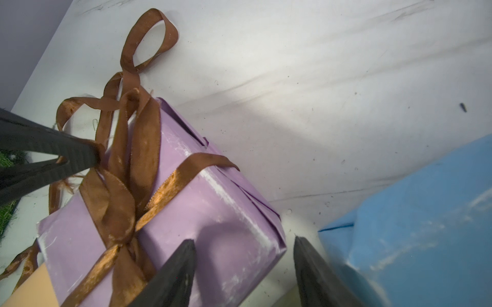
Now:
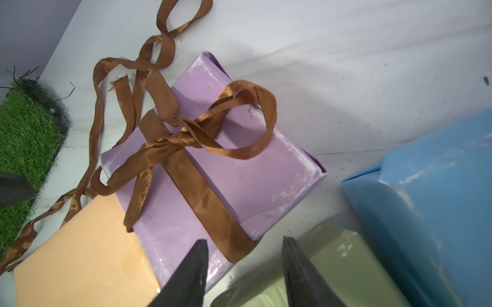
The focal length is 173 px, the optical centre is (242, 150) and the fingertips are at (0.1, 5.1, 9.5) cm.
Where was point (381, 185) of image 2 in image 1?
[350, 269]
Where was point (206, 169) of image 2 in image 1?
[151, 241]
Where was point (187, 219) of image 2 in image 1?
out of view
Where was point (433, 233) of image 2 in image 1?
out of view
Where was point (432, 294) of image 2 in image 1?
out of view
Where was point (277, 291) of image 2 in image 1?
out of view
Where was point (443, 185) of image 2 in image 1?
[425, 275]
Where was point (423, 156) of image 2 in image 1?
[398, 226]
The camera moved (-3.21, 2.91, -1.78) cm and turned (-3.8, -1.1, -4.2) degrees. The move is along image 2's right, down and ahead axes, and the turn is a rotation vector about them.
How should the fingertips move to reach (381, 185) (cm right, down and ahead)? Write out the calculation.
Match in image 1: (350, 269)
Lens distortion: small
With the camera's turn undone = (350, 269) rotated by (3.8, 1.1, 4.2) degrees = (341, 261)
Shift in y = 261 - 185 = 76 px
Pixels from centre = 261 - 150 = 111 px
Depth = (focal length * move down - pixels from centre * move ahead) / shift = (173 * 2.91 - 111 * (-1.78)) / 76 = (503.43 - (-197.58)) / 76 = 701.01 / 76 = 9.2 cm
Right of the camera = (x - centre x) * depth / focal length = (381 - 242) * 9.2 / 173 = 7.4 cm
Down from the camera = (y - centre y) * depth / focal length = (185 - 150) * 9.2 / 173 = 1.9 cm
From the fingertips = (right, down, depth) - fingertips = (7.4, 1.9, 9.2) - (0.1, 5.1, 9.5) = (7.3, -3.2, -0.3) cm
Between the fingers? no
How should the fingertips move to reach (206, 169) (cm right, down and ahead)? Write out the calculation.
Match in image 1: (151, 241)
Lens distortion: small
With the camera's turn undone = (151, 241) rotated by (3.8, 1.1, 4.2) degrees = (152, 220)
Shift in x = 152 - 206 = -54 px
Pixels from centre = 152 - 242 = -90 px
Depth = (focal length * move right - pixels from centre * move ahead) / shift = (173 * (-3.21) - (-90) * (-1.78)) / (-54) = (-555.33 - 160.2) / (-54) = -715.53 / (-54) = 13.3 cm
Right of the camera = (x - centre x) * depth / focal length = (206 - 242) * 13.3 / 173 = -2.8 cm
Down from the camera = (y - centre y) * depth / focal length = (169 - 150) * 13.3 / 173 = 1.5 cm
From the fingertips = (right, down, depth) - fingertips = (-2.8, 1.5, 13.3) - (0.1, 5.1, 9.5) = (-2.9, -3.6, 3.8) cm
Between the fingers? no
